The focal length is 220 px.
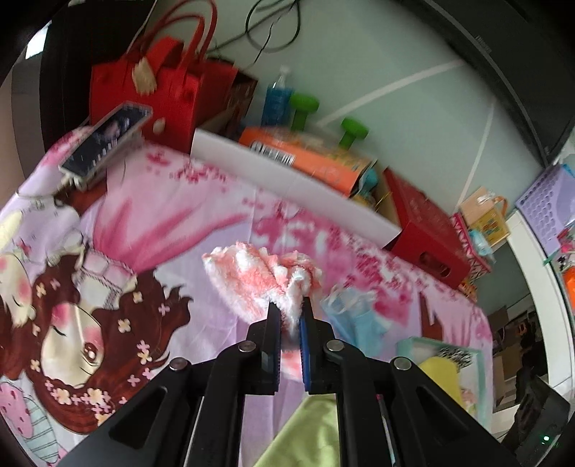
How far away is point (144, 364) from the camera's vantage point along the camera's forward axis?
5.47 inches

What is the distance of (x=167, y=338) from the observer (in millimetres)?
162

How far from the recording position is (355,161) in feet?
1.293

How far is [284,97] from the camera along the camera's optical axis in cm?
44.3

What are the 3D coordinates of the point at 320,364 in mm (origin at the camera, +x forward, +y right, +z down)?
(70, 12, 41)

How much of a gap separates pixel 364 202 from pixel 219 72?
390 mm

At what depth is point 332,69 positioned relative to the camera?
416mm

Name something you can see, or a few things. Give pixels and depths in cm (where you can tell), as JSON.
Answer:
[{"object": "fluffy pink-and-white cloth", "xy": [252, 277], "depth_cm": 12.5}, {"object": "clipped phone", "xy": [104, 144]}]

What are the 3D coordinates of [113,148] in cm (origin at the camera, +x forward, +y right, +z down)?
(20.7, -23.2, -13.3)

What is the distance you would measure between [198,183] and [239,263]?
0.207 meters

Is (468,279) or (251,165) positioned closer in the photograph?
(251,165)

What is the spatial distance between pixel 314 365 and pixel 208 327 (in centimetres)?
14.6

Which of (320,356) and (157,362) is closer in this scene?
(320,356)

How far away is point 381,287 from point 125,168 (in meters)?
0.421

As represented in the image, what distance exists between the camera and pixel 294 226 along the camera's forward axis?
311 mm

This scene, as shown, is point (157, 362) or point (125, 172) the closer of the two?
point (157, 362)

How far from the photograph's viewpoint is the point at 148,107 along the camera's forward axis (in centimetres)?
24.8

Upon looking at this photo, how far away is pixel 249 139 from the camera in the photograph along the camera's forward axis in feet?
1.229
